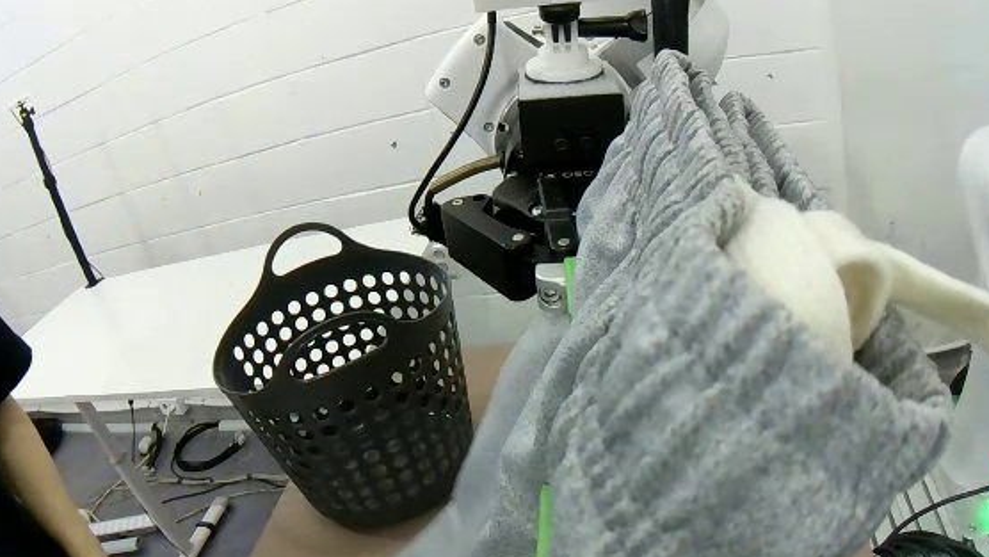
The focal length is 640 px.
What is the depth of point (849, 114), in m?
1.456
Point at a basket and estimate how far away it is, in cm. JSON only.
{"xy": [315, 399], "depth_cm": 48.1}
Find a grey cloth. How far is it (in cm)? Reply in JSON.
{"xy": [717, 460], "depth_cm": 6.4}
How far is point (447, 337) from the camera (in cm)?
54.7
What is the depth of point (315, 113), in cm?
172.9
